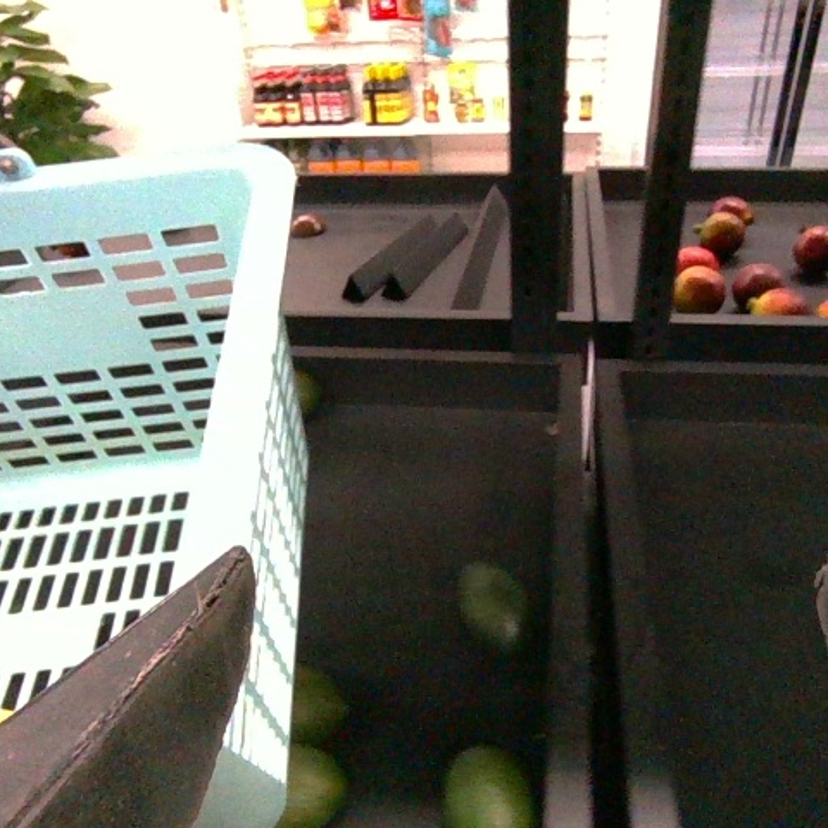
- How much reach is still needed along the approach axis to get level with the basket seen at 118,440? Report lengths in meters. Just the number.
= 0.271
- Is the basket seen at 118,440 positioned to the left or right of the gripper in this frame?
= left
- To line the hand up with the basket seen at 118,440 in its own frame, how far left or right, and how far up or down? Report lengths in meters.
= 0.225 to the left / 0.144 down
